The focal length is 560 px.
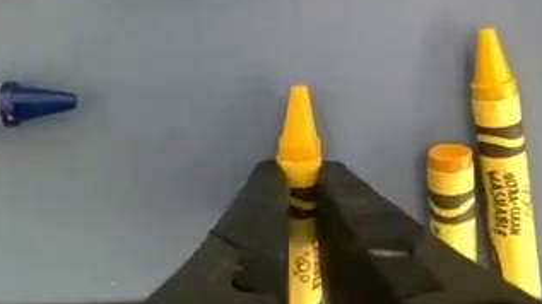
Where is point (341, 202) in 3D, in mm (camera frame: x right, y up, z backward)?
(11, -8, -88)

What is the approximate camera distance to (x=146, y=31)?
97 mm

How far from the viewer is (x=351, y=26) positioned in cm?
10.2

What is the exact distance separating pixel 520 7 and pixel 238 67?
5.5 cm

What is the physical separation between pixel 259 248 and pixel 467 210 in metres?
0.055

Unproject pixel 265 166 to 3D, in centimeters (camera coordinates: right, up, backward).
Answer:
(-0.1, -0.3, -10.5)

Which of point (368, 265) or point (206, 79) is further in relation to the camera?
point (206, 79)

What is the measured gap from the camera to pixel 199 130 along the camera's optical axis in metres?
0.104

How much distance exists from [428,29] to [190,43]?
0.045 m

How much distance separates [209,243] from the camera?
0.075 metres

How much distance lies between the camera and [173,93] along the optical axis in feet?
0.332

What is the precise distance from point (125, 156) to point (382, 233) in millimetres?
51

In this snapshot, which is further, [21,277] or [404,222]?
[21,277]

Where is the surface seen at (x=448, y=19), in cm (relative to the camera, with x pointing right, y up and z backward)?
(3.3, 2.5, -10.5)

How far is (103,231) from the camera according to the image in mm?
108

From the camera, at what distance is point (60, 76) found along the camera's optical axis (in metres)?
0.097

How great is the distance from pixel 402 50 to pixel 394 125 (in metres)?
0.015

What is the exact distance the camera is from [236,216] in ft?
0.272

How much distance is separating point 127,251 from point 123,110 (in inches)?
1.12

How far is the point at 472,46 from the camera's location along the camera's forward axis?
10.7cm

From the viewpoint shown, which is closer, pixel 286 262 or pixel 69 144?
pixel 286 262
